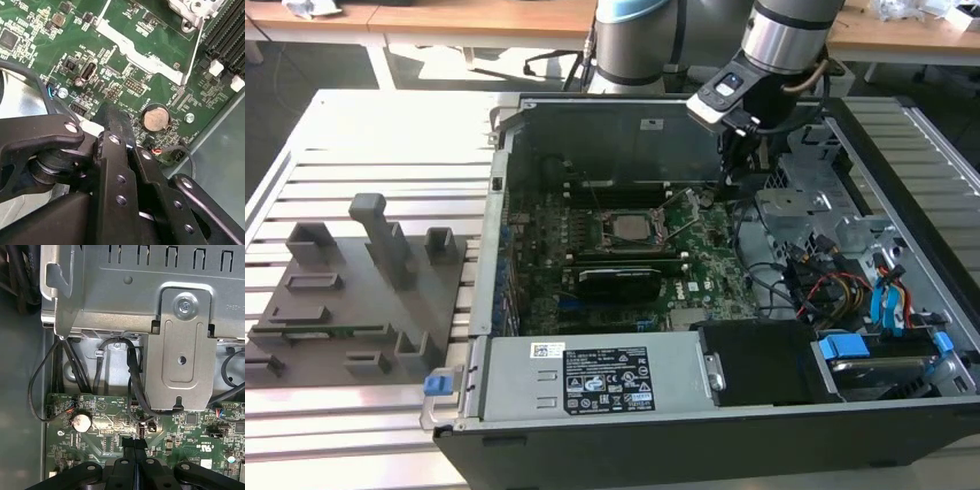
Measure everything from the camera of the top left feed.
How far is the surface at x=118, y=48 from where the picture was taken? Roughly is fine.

about 8 inches

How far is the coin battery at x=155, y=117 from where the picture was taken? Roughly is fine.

about 9 inches

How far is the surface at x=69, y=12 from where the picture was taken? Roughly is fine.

about 8 inches

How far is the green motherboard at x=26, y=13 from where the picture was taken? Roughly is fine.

about 8 inches

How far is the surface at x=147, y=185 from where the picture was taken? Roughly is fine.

about 4 inches

